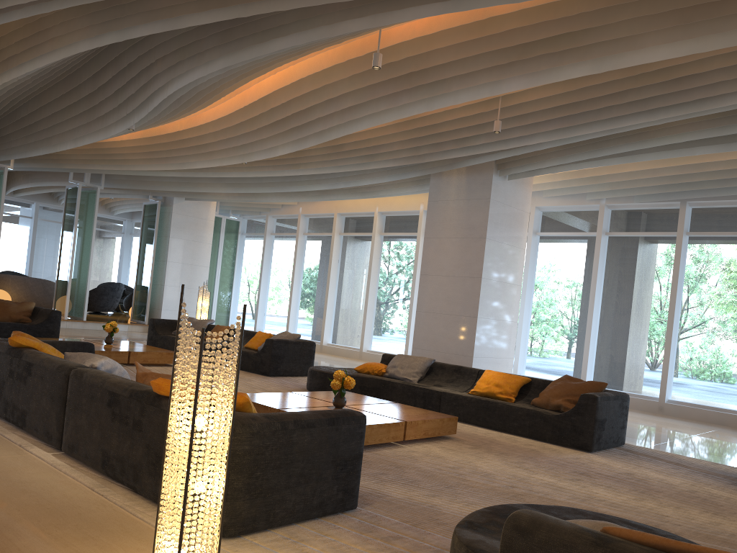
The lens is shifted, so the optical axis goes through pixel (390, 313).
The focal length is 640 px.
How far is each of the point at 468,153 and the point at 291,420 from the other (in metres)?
6.59

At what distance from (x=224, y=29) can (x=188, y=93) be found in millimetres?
2348

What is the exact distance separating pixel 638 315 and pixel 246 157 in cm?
730

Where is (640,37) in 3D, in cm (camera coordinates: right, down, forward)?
(209, -230, 533)

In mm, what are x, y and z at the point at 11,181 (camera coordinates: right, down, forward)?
(-10856, -3783, 18261)

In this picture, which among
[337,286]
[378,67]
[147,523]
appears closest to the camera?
[147,523]

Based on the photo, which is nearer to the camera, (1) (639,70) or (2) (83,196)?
(1) (639,70)

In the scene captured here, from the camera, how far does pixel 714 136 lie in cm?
707

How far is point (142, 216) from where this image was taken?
55.9 feet

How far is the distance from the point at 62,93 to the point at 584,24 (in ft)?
25.7

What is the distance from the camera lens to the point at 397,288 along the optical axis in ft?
48.1

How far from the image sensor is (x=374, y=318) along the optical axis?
1508cm

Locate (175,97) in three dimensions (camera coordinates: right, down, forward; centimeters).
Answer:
(-276, -276, 817)

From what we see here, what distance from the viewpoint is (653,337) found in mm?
10820

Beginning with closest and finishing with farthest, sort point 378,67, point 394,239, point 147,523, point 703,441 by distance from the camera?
1. point 147,523
2. point 378,67
3. point 703,441
4. point 394,239

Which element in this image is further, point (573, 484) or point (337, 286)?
point (337, 286)

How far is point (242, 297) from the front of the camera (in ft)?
61.0

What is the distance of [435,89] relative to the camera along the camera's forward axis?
6971 millimetres

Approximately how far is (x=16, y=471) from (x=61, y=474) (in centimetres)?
25

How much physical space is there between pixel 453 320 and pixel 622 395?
391 cm

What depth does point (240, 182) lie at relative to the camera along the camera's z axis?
14057mm

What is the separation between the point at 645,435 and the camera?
7.90m

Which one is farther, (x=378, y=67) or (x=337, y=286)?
(x=337, y=286)
